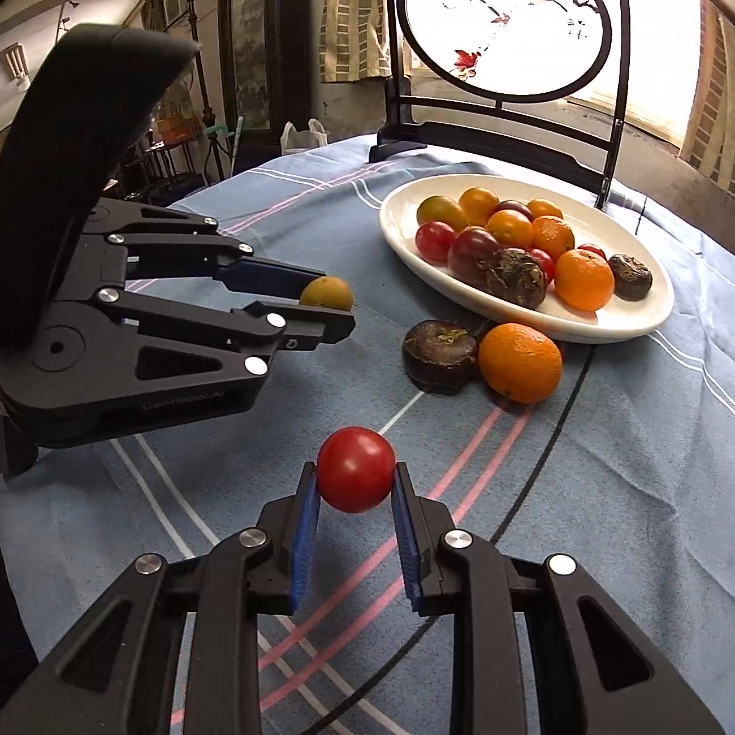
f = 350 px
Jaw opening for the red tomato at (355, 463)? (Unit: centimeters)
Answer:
Just about 2.5cm.
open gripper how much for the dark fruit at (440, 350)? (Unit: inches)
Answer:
It's about 1.5in across.
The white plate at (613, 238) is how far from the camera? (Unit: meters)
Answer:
It's about 0.251m away.
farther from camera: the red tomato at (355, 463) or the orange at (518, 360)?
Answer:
That's the orange.
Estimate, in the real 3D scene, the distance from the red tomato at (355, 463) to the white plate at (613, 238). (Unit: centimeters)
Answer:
~33.6cm
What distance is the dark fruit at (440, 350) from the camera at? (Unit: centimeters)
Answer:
Looks like 17.0cm.
